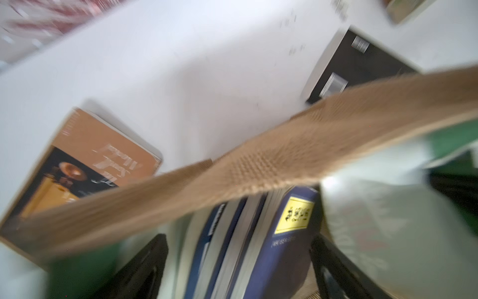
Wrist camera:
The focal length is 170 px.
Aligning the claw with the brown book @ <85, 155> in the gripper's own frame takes 23.7 centimetres left and 4.1 centimetres down.
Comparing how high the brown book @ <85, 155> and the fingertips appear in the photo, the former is higher.
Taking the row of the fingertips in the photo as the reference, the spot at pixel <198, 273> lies below it.
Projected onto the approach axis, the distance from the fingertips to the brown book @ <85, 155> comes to 16.4 centimetres.
